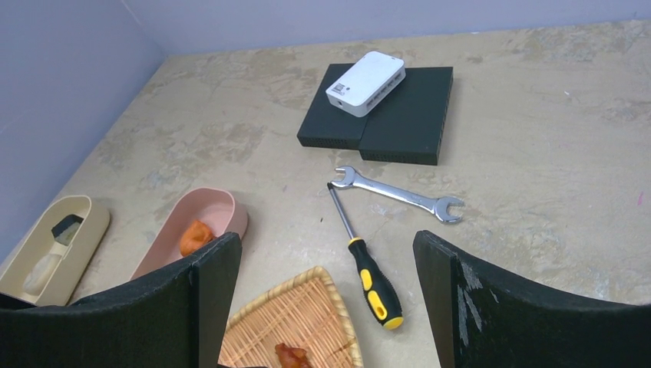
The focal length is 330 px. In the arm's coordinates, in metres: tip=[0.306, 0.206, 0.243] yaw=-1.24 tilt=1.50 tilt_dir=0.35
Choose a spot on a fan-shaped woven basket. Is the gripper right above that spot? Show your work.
Fan-shaped woven basket: at (297, 316)
Where the gripper would land: (402, 358)
Gap right in the image ≈ -0.100 m
Gap up in the image ≈ 0.043 m
Image right, in the arm's axes = (cos(yaw), sin(yaw)) = (cos(-1.24), sin(-1.24)) = (0.325, -0.946)
Image up, in the arm's axes = (-sin(yaw), cos(yaw)) = (0.946, 0.325)
Move = gap right * image right + gap up * image up = -0.100 * (0.325, -0.946) + 0.043 * (0.946, 0.325) = (0.008, 0.109) m
New position = tip + move = (0.306, 0.206) + (0.008, 0.109) = (0.314, 0.315) m
Distance to move = sqrt(0.008^2 + 0.109^2) = 0.109 m
Lined up (within 0.02 m)? 0.109 >= 0.02, so no
